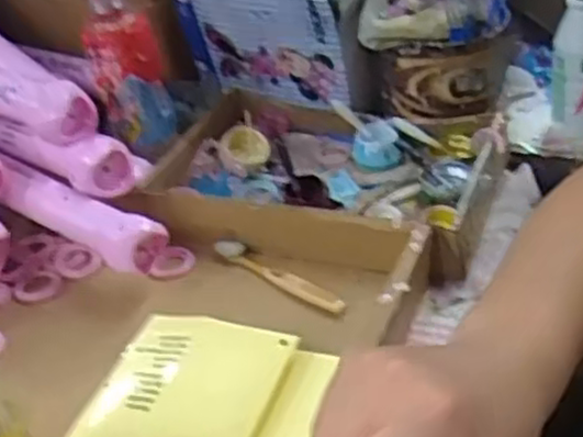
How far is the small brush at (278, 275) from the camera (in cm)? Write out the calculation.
Edge pixels: (216, 243), (343, 313)
Physical size parallel to the image plane ≈ 11.8 cm
Size in the image = √((343 - 216)² + (313 - 243)²) = 145 px
Focal length ≈ 800 px
Depth = focal length × physical size / size in the image = 800 × 11.8 / 145 = 65.1 cm
